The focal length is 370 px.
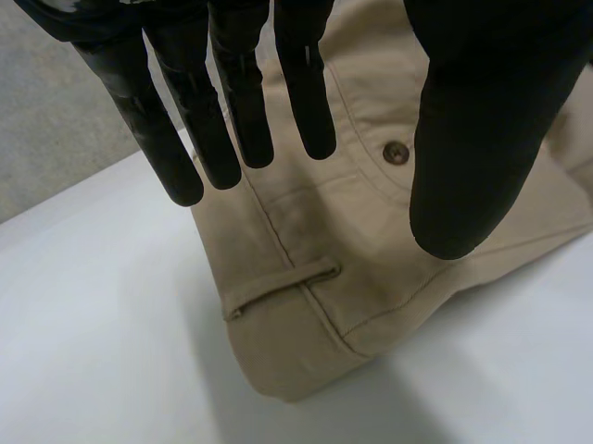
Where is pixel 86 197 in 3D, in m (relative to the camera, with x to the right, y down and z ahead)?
(-0.304, -0.040, 0.521)

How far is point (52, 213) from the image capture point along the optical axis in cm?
51.6

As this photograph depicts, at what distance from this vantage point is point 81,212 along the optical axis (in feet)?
1.60

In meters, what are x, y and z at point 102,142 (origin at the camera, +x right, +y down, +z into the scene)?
(-0.310, -0.131, 0.575)

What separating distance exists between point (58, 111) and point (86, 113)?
0.119 feet

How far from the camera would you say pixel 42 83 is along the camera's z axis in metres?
0.52

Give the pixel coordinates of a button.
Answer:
[397,153]

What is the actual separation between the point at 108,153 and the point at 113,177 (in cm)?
6.1

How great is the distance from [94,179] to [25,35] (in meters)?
0.21

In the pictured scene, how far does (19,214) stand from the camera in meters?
0.56

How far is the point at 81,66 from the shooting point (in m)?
0.53

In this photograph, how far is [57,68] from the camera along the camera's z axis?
1.691 feet

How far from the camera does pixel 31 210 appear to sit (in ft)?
1.81

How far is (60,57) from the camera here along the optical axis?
1.677 ft

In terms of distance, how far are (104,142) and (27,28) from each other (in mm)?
171
